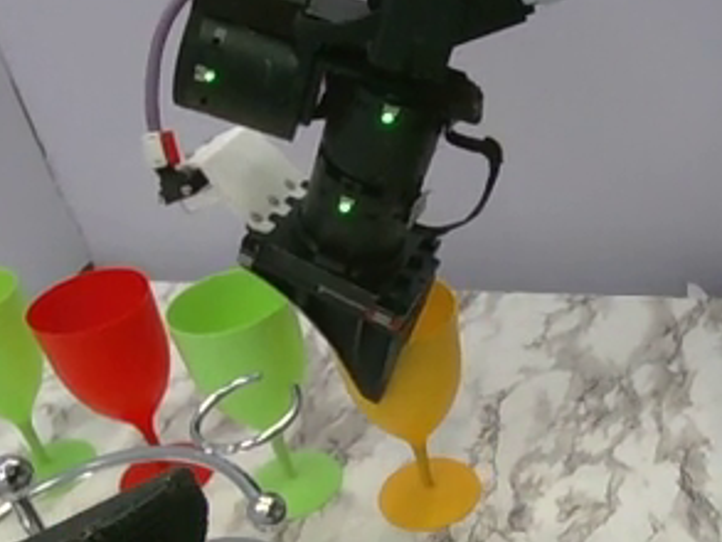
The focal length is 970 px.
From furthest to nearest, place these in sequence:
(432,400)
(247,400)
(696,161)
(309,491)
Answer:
(696,161), (309,491), (247,400), (432,400)

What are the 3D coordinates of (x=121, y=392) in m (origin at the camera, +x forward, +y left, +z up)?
(0.699, 0.162, -0.086)

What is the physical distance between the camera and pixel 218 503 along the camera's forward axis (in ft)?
2.417

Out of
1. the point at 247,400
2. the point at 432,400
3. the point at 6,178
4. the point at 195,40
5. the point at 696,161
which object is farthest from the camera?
the point at 6,178

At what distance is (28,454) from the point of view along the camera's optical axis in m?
0.847

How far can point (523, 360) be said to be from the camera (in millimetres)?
812

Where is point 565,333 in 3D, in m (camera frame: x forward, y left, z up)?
(0.833, -0.179, -0.055)

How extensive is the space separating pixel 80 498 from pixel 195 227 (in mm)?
380

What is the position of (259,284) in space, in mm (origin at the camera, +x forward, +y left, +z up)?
(684, 67, -11)

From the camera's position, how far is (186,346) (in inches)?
25.19

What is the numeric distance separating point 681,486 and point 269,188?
1.128ft

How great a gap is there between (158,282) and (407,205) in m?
0.613

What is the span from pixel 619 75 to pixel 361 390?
40.1cm

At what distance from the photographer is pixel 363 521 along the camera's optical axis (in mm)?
685

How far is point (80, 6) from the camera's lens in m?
0.988

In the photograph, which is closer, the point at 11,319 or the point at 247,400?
the point at 247,400

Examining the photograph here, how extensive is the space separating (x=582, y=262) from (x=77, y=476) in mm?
486

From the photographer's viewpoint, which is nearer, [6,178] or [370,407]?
[370,407]

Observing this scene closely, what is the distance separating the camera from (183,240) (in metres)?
1.100

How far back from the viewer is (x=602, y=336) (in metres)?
0.818

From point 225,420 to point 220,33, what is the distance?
17.18 inches

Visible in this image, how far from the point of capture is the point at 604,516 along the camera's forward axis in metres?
0.634

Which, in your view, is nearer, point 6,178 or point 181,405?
point 181,405
